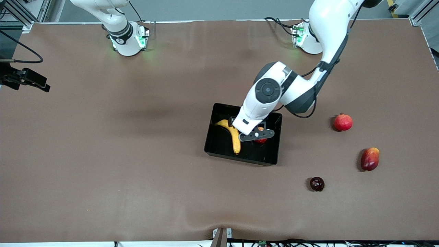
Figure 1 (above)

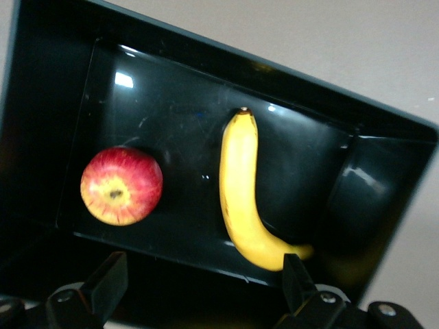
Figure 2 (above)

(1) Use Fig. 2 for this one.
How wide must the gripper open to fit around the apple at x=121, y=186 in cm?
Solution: about 7.1 cm
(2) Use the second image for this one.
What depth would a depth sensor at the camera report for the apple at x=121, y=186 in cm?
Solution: about 23.3 cm
